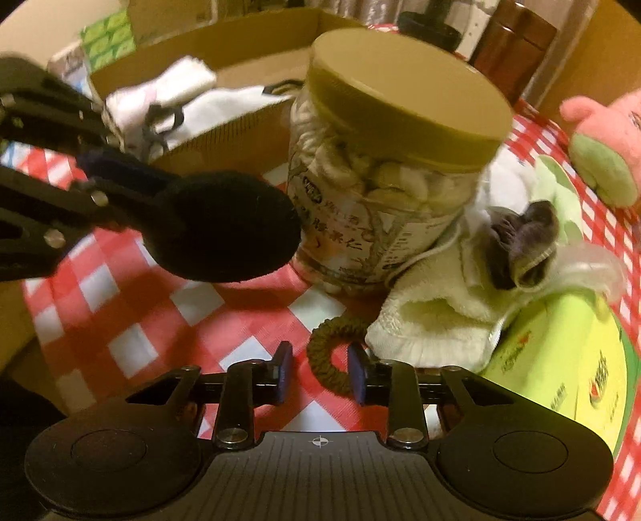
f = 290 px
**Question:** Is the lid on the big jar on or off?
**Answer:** On, closed

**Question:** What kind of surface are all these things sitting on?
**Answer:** They're on a table covered with a red and white checked cloth.

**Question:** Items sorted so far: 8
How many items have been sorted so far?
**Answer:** 8 items

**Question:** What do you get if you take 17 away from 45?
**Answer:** 28

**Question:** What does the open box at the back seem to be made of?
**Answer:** It looks like it's made of brown cardboard.

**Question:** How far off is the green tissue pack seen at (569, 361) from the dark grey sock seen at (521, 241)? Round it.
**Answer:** 0.06 m

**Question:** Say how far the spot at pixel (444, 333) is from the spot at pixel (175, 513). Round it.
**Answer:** Roughly 0.16 m.

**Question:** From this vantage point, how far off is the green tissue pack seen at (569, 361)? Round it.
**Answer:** The green tissue pack seen at (569, 361) sits about 0.10 m away.

